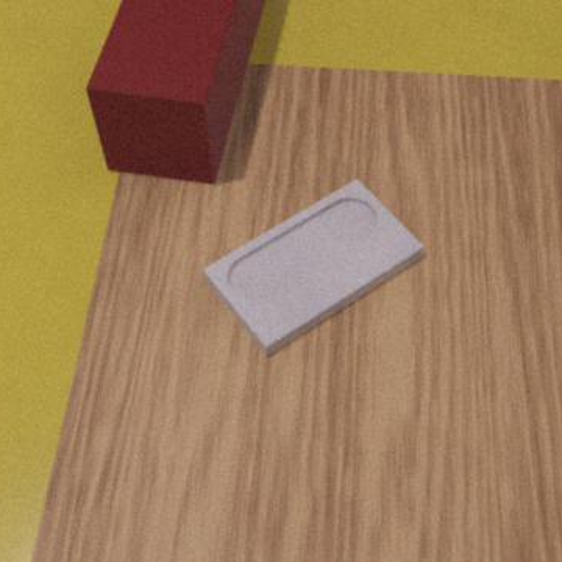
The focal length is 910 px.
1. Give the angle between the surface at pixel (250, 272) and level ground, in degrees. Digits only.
0
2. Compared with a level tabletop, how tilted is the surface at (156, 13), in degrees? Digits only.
0
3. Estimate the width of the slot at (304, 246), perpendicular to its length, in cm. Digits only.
3.0
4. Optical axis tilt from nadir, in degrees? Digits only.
33
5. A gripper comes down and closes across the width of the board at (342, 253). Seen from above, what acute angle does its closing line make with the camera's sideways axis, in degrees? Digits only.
56
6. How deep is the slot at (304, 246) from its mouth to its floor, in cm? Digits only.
0.4
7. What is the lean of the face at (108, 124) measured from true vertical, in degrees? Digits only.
0
